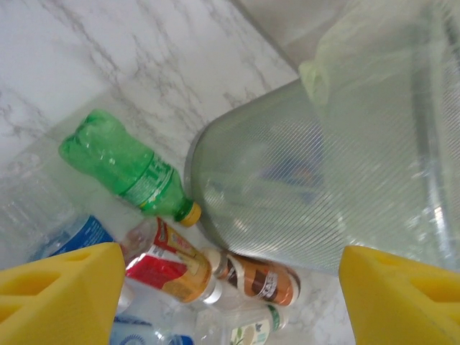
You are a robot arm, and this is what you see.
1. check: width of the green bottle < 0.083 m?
yes
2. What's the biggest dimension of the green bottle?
0.157 m
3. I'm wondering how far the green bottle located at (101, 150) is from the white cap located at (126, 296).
0.139 m
